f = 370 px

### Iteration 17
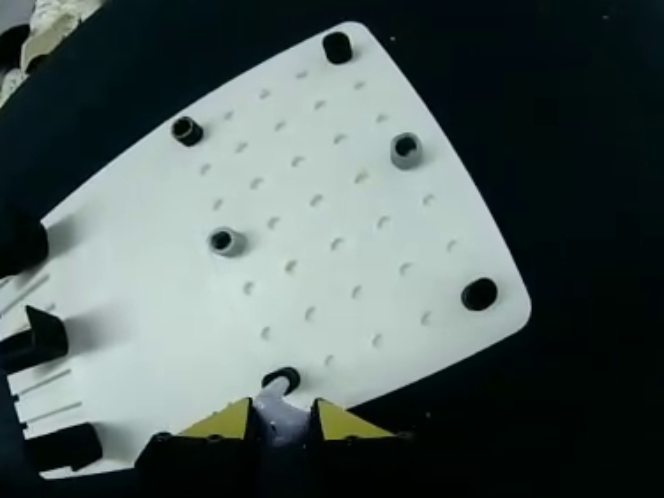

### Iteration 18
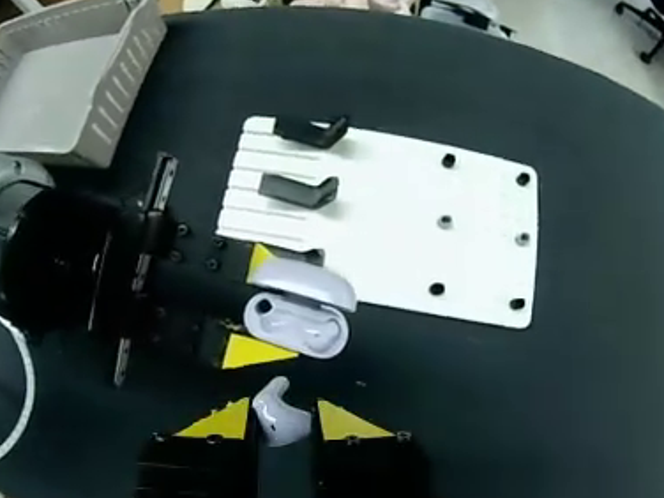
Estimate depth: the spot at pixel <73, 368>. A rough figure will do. It's 309 millimetres away.
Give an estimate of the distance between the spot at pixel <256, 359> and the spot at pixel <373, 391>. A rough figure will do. Approximately 165 millimetres.
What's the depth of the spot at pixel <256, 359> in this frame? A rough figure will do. Looks like 175 millimetres.
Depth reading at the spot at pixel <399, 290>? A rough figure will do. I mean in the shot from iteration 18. That's 316 millimetres.
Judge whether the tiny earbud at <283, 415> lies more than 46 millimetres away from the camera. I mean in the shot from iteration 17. Yes.
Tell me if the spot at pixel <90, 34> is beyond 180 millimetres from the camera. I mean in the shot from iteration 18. Yes.
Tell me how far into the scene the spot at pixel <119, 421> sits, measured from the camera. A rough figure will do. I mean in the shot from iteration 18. Maybe 298 millimetres.
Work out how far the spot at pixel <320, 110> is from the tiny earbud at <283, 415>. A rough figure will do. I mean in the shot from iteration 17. ~124 millimetres
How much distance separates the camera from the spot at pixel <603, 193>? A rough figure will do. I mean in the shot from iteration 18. About 341 millimetres.
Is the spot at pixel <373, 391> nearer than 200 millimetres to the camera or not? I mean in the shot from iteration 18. No.
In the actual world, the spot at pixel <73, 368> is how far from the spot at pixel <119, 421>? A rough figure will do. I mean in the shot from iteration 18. Somewhere around 78 millimetres.
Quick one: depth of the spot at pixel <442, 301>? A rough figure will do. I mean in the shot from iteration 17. That's 135 millimetres.
